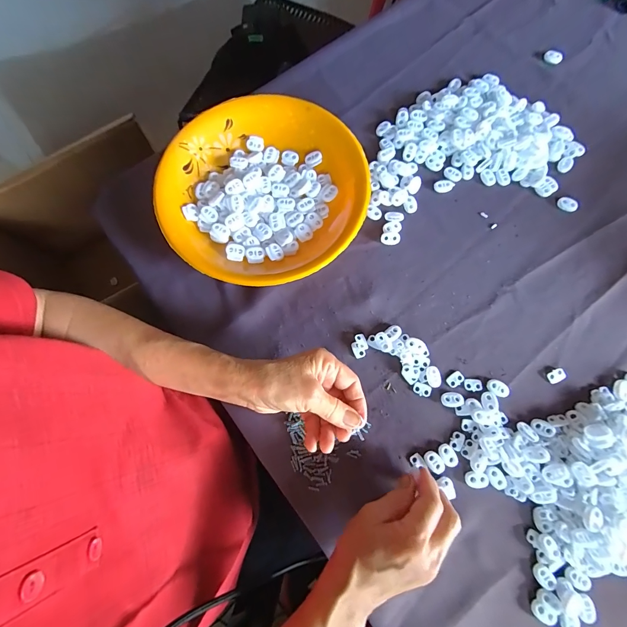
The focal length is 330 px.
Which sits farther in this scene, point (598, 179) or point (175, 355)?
point (598, 179)

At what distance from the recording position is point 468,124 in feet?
1.383

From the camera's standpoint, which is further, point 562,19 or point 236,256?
point 562,19

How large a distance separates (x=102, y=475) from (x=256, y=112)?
0.418m

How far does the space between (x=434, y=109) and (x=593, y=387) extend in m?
0.386

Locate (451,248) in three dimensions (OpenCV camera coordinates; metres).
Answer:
(0.166, -0.079, 0.398)

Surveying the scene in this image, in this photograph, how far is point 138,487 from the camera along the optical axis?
0.864 feet

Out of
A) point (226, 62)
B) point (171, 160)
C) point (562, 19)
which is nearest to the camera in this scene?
point (171, 160)

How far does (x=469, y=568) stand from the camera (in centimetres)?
31.8

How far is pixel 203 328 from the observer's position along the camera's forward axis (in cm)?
38.5

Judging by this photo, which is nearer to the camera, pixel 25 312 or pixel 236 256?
pixel 25 312

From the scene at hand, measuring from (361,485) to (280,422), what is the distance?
10.4cm

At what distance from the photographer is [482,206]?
0.412 meters

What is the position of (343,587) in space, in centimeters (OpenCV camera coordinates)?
(2.3, 21.3, 25.7)

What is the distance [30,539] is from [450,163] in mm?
517

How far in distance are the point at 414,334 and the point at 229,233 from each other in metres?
0.244

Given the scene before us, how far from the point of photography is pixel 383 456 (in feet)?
1.109

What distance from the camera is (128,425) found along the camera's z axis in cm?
27.6

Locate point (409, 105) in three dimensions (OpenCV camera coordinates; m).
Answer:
(0.130, -0.281, 0.448)

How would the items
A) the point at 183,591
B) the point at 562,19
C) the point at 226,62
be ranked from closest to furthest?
1. the point at 183,591
2. the point at 562,19
3. the point at 226,62

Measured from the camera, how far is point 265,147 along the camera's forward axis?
0.424m

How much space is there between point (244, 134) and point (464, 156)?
282 millimetres

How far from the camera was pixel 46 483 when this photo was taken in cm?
19.2
